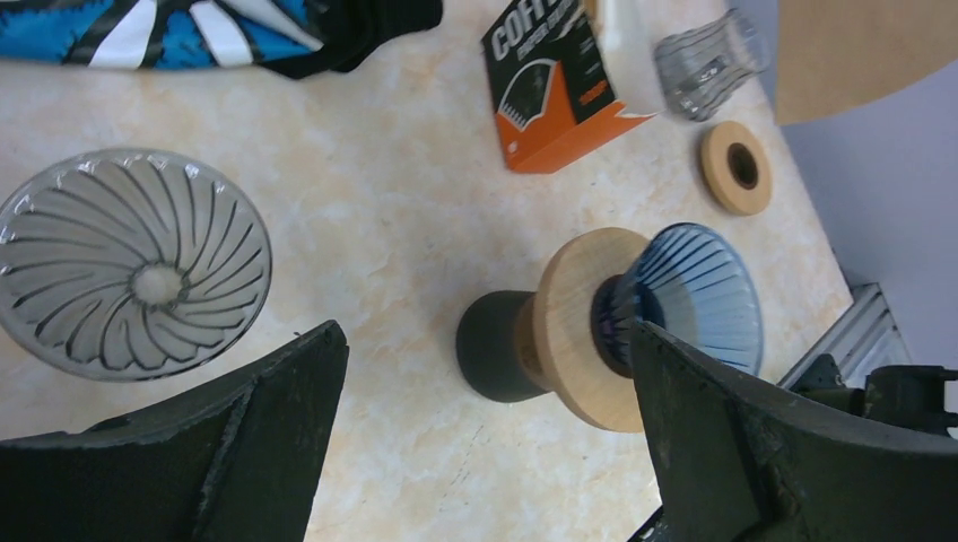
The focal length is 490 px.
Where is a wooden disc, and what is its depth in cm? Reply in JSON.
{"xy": [597, 256], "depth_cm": 28.3}
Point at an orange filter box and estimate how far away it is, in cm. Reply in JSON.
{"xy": [573, 79], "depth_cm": 36.2}
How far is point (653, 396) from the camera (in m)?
0.127
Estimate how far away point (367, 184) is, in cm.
37.7
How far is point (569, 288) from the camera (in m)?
0.269
